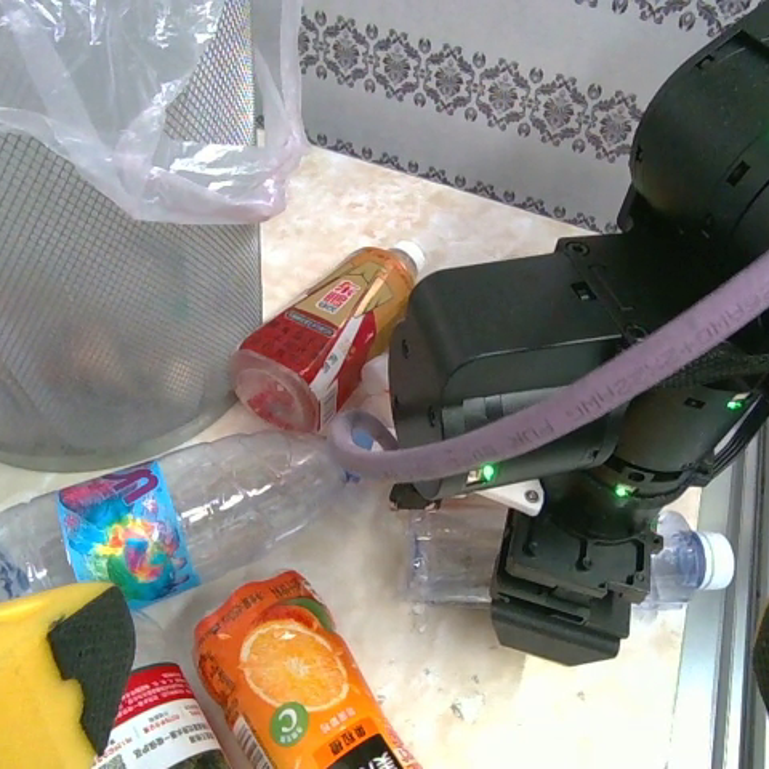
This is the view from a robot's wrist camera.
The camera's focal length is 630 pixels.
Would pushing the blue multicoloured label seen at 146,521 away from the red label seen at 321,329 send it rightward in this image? no
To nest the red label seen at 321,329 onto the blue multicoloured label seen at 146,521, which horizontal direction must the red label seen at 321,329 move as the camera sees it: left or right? left
